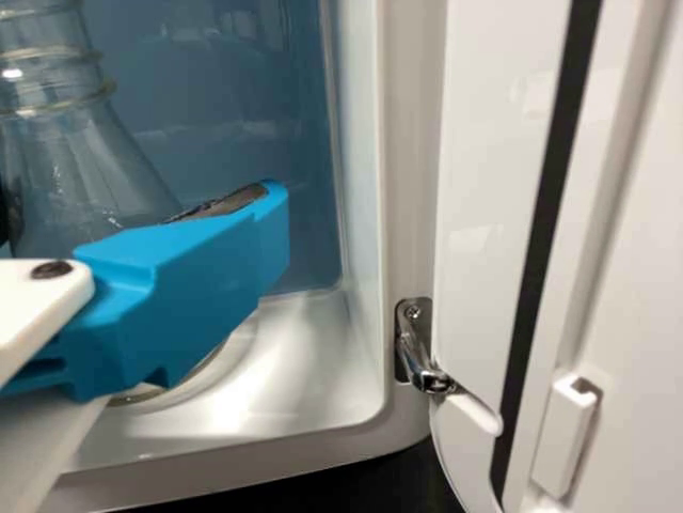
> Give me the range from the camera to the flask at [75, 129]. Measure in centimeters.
14.6
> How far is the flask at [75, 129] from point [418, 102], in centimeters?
10.7
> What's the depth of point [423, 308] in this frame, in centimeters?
14.2
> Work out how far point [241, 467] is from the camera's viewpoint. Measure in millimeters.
169
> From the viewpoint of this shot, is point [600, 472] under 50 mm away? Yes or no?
No
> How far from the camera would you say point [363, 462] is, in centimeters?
18.0
